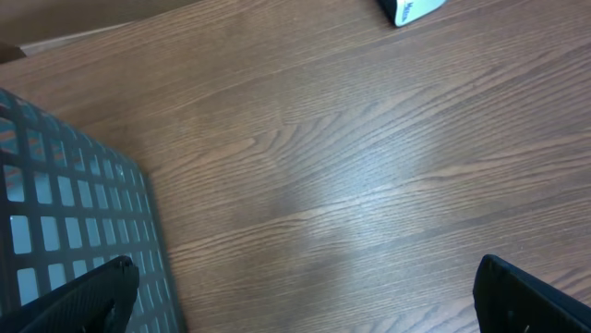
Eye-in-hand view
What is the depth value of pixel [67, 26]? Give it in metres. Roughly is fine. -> 0.50 m.
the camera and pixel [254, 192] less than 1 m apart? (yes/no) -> Yes.
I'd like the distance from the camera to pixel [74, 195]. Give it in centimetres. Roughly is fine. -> 26 cm.
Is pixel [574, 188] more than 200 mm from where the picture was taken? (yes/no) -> Yes.
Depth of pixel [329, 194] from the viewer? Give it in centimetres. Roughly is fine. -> 42 cm.
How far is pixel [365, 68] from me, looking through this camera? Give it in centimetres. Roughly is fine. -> 44 cm.
